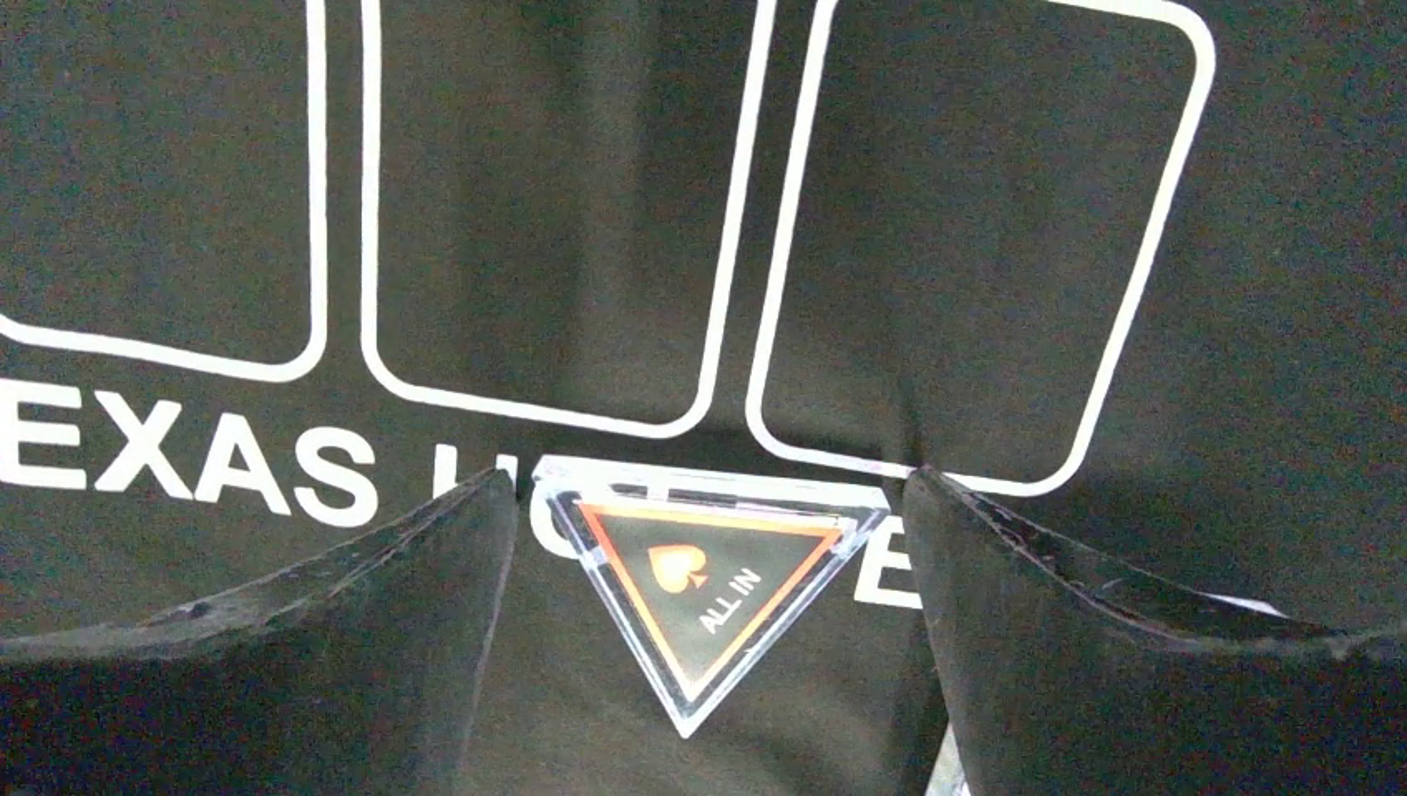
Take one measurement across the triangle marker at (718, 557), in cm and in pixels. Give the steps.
Actual span ≈ 5.0 cm
Opposite edges: (616, 463), (790, 623)
Span in pixels = √((790 − 616)² + (623 − 463)²) = 236 px
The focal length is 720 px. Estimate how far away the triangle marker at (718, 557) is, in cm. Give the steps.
Depth = focal length × actual span ÷ span in pixels = 720 × 5.0 ÷ 236 = 15.3 cm
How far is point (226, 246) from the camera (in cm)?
13.8
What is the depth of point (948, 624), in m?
0.121
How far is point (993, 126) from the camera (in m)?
0.129
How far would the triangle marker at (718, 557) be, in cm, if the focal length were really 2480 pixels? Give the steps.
Depth = focal length × actual span ÷ span in pixels = 2480 × 5.0 ÷ 236 = 52.5 cm
